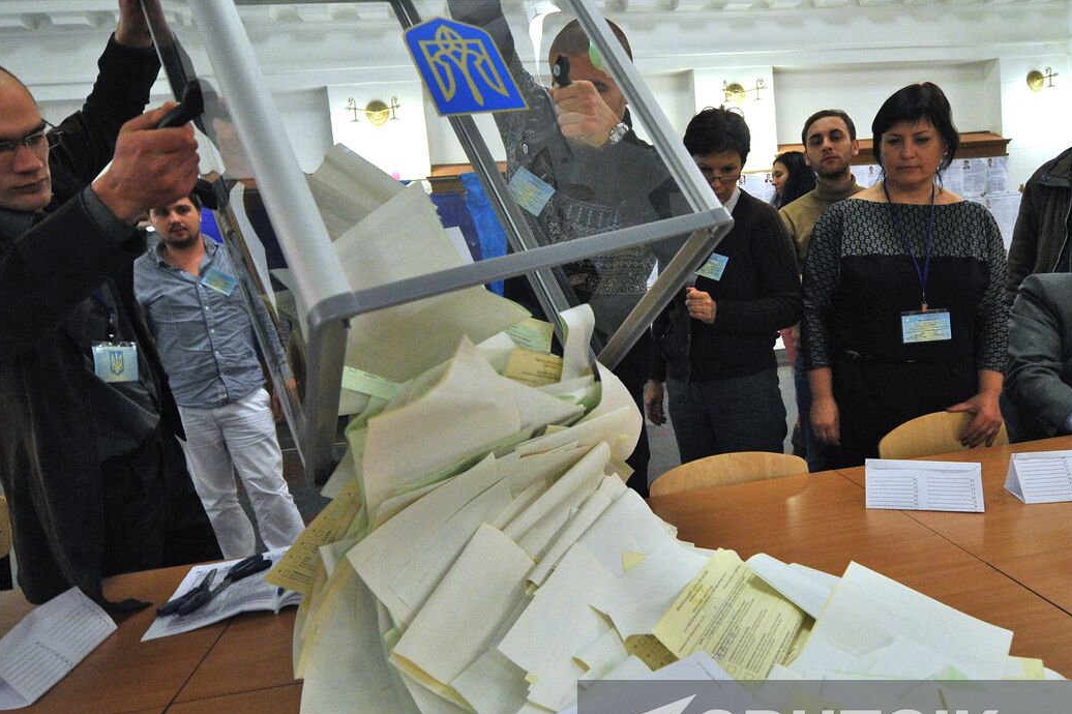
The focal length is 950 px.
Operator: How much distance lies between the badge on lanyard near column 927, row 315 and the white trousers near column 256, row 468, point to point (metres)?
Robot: About 1.946 m apart.
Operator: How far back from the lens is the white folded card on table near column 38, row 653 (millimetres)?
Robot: It's roughly 1144 mm from the lens.
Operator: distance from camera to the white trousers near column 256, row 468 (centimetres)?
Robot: It's roughly 283.9 cm from the lens.
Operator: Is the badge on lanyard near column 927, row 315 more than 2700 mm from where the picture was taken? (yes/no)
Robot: No
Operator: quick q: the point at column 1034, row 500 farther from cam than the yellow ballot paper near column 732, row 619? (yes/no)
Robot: Yes
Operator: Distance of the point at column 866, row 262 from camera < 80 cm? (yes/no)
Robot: No
